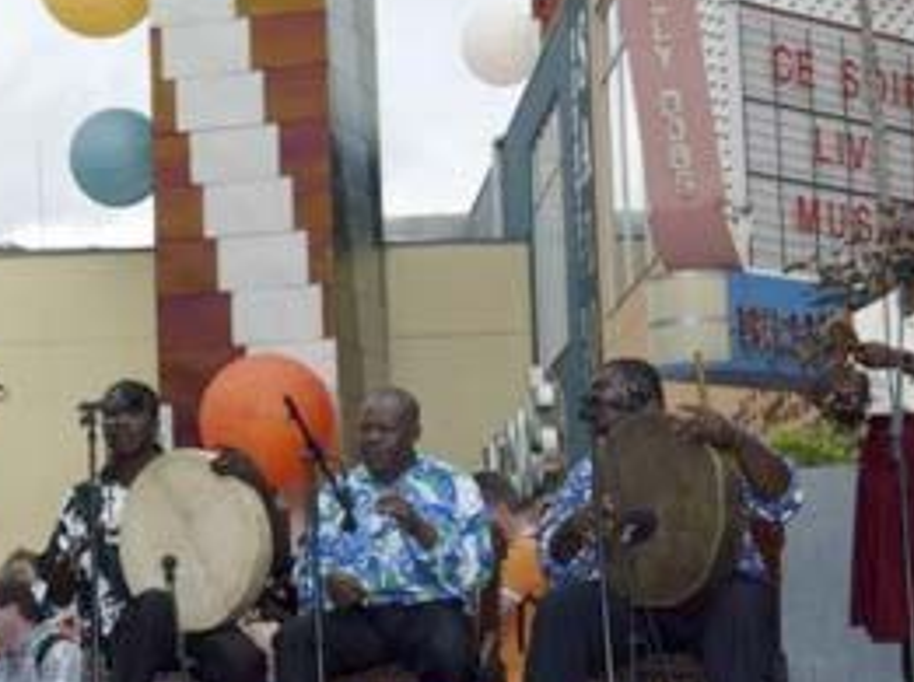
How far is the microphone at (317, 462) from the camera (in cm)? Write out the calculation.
Edge pixels: (288, 395), (355, 530)
Real size across the view ≈ 37.3 cm
Size in the image = sqrt((355 - 288)^2 + (530 - 395)^2) = 151 px
Focal length ≈ 3150 px
Distance = focal length * real size / size in the image = 3150 * 37.3 / 151 = 778.1 cm
